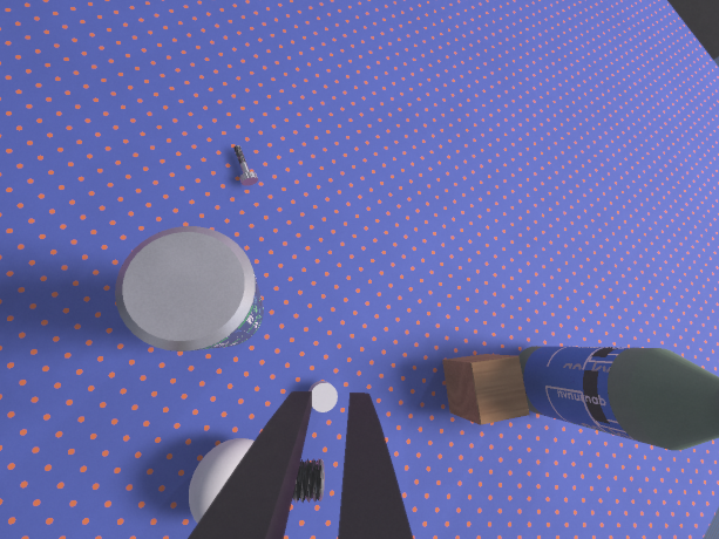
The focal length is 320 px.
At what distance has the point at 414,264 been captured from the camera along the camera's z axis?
1.014 ft

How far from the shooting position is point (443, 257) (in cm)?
31.9

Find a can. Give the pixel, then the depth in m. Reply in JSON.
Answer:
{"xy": [189, 291], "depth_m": 0.132}

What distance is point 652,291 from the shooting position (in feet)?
1.244

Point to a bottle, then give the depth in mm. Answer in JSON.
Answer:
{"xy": [630, 394], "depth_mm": 207}

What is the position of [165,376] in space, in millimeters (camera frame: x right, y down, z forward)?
(-142, 79, 239)

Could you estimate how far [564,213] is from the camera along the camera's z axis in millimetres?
370

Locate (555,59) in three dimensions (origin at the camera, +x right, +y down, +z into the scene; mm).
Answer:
(258, -276, 423)

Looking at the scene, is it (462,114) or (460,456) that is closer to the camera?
(460,456)

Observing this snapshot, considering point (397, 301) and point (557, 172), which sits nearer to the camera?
point (397, 301)

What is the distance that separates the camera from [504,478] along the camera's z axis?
287 mm

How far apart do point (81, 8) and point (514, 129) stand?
43.7 cm

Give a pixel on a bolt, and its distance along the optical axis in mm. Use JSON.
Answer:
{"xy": [244, 166], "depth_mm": 277}

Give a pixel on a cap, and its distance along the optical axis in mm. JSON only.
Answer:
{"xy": [323, 396], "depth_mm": 249}

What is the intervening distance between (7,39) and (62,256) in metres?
0.187

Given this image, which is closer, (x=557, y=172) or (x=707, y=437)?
(x=707, y=437)

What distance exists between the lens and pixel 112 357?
0.766 feet

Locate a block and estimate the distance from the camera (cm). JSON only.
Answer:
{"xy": [486, 388], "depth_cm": 25.1}

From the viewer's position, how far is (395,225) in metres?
0.313

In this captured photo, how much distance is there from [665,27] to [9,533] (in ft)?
3.065

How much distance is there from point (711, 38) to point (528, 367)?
209.5 centimetres

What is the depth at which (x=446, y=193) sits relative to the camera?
33.5 centimetres
